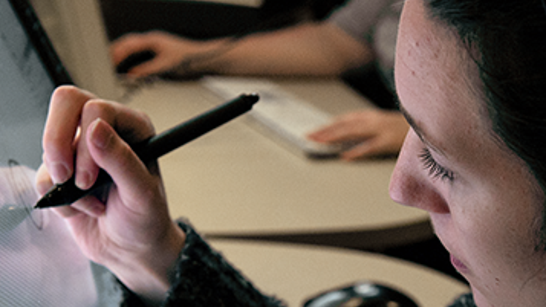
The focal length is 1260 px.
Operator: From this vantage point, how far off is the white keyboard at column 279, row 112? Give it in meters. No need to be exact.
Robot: 1.68
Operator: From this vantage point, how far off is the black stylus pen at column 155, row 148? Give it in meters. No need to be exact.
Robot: 0.97
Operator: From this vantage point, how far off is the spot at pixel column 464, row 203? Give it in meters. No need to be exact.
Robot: 0.84
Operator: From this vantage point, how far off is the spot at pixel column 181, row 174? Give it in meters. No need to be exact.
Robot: 1.48
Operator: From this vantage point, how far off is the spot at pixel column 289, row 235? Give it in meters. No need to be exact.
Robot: 1.36
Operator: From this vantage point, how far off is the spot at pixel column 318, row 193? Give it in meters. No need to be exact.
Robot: 1.45
